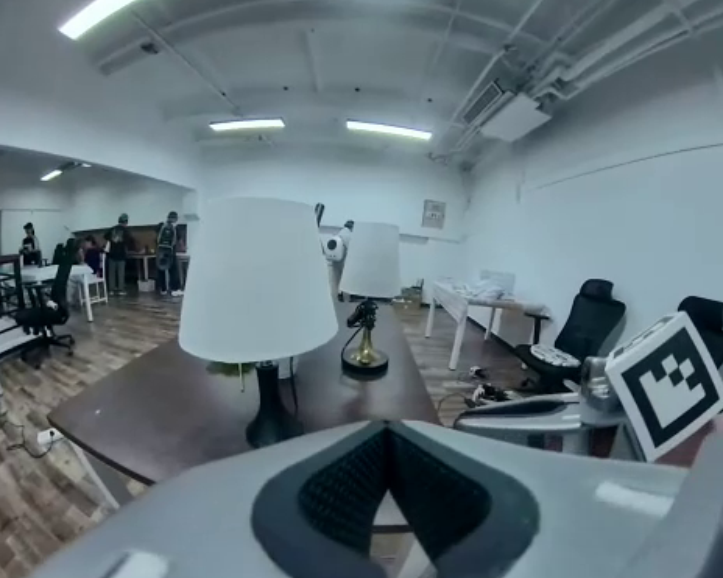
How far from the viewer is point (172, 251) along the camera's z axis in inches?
146.00

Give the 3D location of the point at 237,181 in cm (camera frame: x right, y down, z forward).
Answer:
(-237.0, -205.8, 410.7)

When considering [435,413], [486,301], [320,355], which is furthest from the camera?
[486,301]

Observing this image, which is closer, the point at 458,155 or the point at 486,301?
the point at 486,301

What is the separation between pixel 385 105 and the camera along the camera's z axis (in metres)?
2.970

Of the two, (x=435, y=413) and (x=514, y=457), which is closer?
(x=514, y=457)

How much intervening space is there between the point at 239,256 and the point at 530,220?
309.3cm

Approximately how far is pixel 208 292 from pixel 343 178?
4.352 m

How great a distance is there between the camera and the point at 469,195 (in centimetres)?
399.9

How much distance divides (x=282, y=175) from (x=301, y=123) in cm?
97.5

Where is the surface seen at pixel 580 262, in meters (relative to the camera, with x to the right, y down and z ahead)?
(1.929, -0.271, 1.601)

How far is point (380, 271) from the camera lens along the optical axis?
54.2 centimetres

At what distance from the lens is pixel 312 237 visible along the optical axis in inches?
11.13

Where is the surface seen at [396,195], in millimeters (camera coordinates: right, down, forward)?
(613, -1698, 4099)

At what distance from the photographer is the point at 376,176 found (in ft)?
13.322

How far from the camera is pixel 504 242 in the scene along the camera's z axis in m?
2.859

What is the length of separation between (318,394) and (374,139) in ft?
14.409

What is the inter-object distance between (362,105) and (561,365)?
12.896 ft

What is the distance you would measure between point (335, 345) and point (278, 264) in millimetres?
544

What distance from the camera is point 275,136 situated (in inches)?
151.02

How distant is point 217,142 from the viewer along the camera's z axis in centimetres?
393.2

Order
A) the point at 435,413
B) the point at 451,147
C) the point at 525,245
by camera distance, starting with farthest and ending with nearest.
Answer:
the point at 451,147 → the point at 525,245 → the point at 435,413

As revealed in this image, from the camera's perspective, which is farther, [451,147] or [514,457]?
[451,147]
